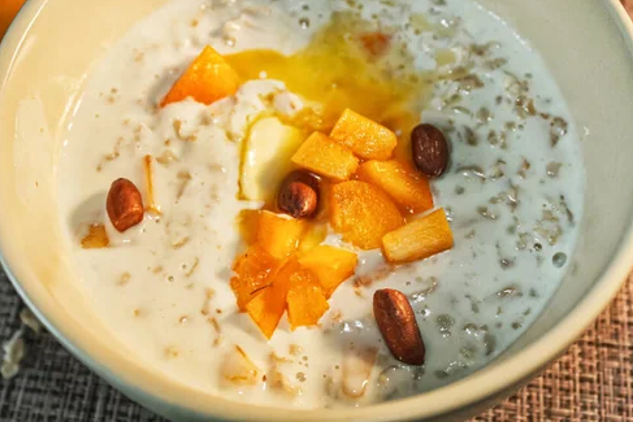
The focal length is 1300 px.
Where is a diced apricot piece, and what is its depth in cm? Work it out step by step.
Pixel: (204, 79)
Opposite edges: (160, 100), (232, 66)
Span in pixels = √((232 - 160)² + (100 - 66)²) = 80 px
Real span ≈ 2.0 cm
Distance from the camera = focal length × real span / span in pixels = 1300 × 2.0 / 80 = 32.5 cm
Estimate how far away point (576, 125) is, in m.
0.321
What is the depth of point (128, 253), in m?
0.308
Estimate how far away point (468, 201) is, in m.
0.313
